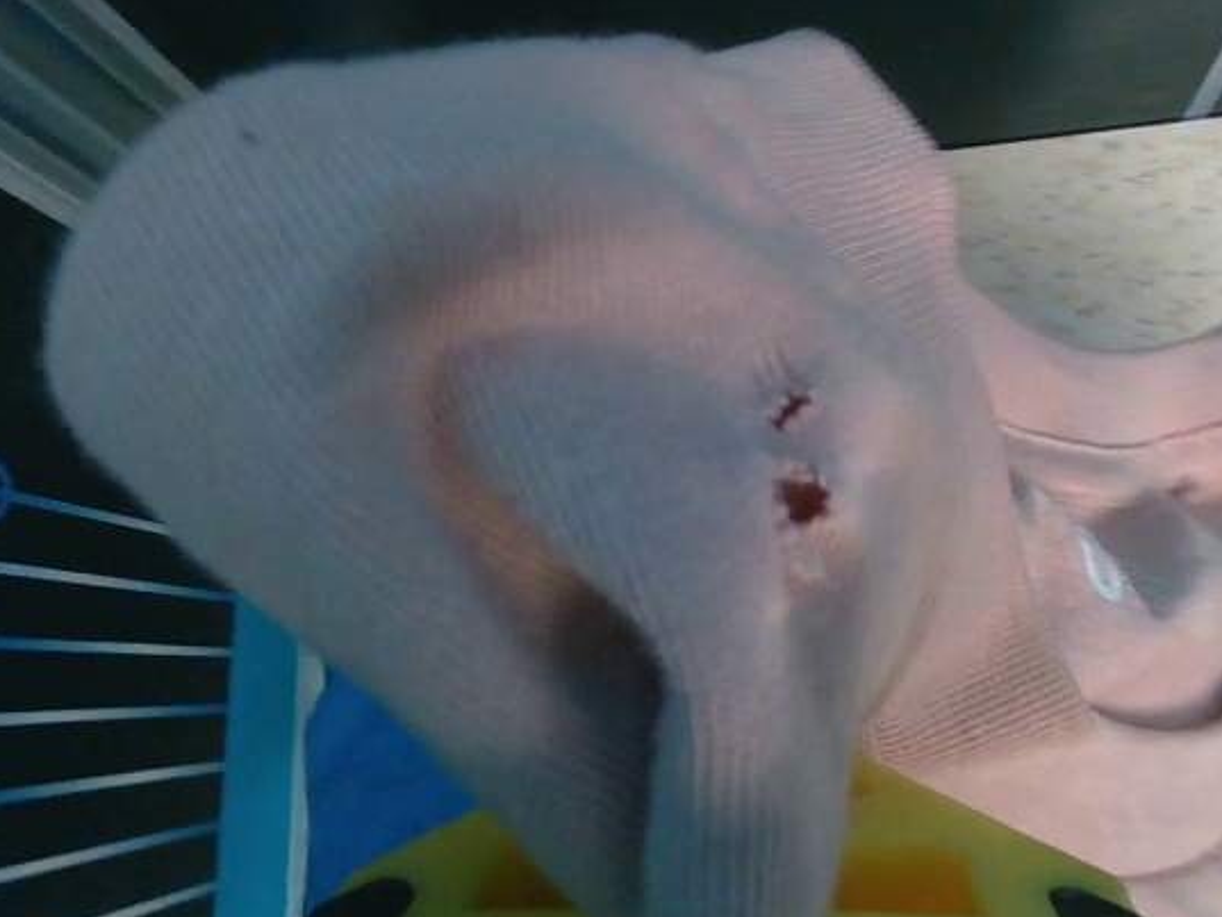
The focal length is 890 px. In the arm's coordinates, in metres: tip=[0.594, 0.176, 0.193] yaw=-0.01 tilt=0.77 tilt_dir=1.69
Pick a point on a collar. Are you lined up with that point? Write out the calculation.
Collar: pixel (1173, 704)
Going straight down, the gripper lands at: (803, 748)
Gap right in the image ≈ 0.095 m
Gap up in the image ≈ 0.012 m
Image right, in the arm's axes = (cos(yaw), sin(yaw)) = (cos(-0.01), sin(-0.01)) = (1.000, -0.010)
Image up, in the arm's axes = (-sin(yaw), cos(yaw)) = (0.010, 1.000)
Move = gap right × image right + gap up × image up = 0.095 × (1.000, -0.010) + 0.012 × (0.010, 1.000) = (0.095, 0.011) m
New position = tip + move = (0.594, 0.176) + (0.095, 0.011) = (0.689, 0.187) m
Length of the move = √(0.095² + 0.011²) = 0.096 m
Lined up (within 0.02 m)? 0.096 ≥ 0.02, so no
